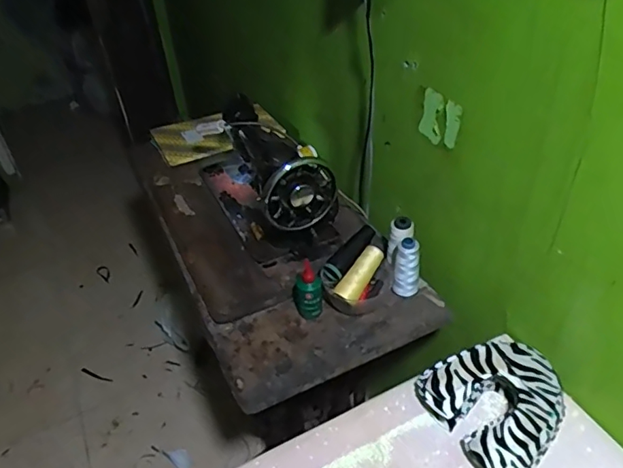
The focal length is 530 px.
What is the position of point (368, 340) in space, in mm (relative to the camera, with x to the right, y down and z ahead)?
(95, 178, 883)

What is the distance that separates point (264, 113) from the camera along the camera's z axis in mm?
1447

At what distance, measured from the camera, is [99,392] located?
1.742 metres

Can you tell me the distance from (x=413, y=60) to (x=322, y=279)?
397 millimetres

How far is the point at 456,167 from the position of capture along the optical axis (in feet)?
2.827

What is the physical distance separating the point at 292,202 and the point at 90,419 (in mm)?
1181

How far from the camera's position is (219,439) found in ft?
5.263

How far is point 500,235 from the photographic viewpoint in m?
0.818

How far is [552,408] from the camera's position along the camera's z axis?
691 mm

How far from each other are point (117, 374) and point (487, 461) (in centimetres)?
145.4

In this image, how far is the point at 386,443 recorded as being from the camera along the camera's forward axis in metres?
0.720

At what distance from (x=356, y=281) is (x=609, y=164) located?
43.3 centimetres

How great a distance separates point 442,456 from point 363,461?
0.107 m

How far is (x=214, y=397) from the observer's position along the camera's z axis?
5.483 ft

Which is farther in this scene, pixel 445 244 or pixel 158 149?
pixel 158 149

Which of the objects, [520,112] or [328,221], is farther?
[328,221]

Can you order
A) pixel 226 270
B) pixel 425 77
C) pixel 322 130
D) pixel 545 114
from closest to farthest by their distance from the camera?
pixel 545 114 → pixel 425 77 → pixel 226 270 → pixel 322 130

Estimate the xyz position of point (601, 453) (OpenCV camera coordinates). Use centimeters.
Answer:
(38.6, 29.2, 70.3)

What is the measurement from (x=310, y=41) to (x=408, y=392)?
2.882 ft

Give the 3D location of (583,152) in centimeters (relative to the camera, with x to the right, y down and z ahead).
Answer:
(31.9, -9.6, 62.0)

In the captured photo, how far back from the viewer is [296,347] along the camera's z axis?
0.881 metres

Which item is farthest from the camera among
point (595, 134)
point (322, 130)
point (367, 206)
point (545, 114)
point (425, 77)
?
point (322, 130)

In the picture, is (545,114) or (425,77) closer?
(545,114)
